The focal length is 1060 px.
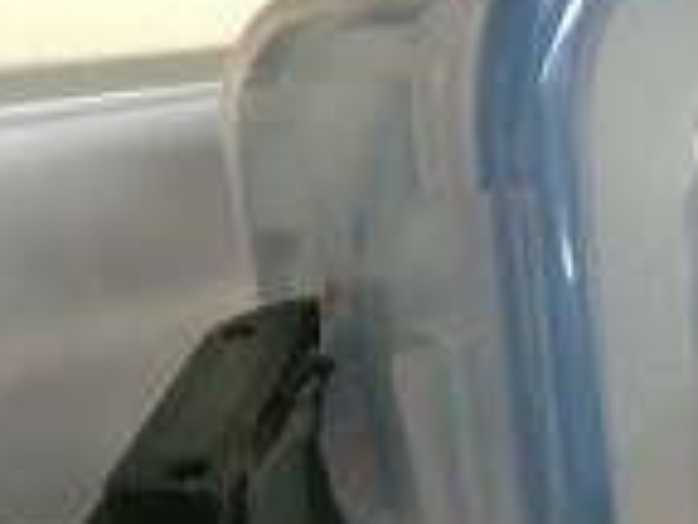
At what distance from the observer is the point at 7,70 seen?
17.4cm

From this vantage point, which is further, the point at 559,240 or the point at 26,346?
the point at 26,346

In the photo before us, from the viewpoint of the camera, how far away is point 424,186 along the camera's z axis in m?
0.084

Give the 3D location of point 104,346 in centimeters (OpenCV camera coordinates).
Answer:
(-3.7, 1.4, 16.9)

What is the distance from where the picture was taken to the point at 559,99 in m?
0.078

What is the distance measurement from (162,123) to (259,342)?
108mm

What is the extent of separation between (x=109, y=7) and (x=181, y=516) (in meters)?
0.131

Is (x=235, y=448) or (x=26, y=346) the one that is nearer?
(x=235, y=448)

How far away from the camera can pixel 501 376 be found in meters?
0.081

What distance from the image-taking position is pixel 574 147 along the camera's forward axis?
8.0 cm

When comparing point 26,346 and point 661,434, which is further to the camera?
point 26,346

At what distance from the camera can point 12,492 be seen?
152 millimetres

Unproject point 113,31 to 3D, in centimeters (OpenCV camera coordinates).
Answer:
(-3.8, -3.8, 18.4)

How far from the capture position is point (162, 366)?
0.562ft

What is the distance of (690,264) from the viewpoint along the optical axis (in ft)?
0.305

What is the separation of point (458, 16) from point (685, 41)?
2.2 cm

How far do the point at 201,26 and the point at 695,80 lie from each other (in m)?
0.119

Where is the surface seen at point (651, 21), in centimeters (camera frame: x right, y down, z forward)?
(2.5, -1.9, 8.5)

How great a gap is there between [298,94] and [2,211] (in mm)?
89

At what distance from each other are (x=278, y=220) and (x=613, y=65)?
0.036 metres

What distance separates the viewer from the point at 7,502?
0.151 m
